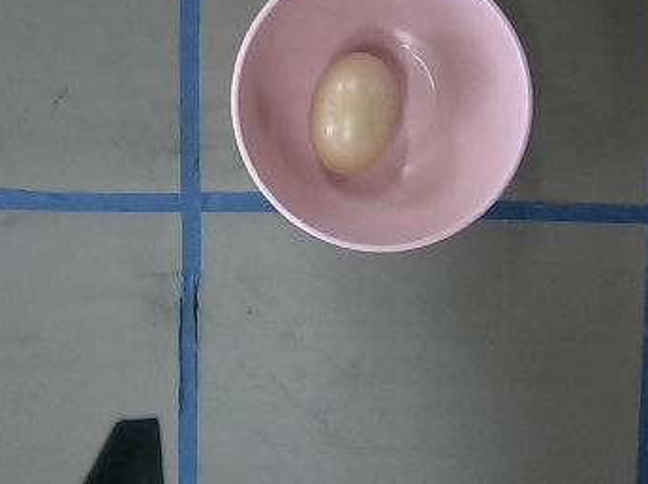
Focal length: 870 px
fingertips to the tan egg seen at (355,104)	258 millimeters.
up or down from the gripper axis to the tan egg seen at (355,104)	Up.
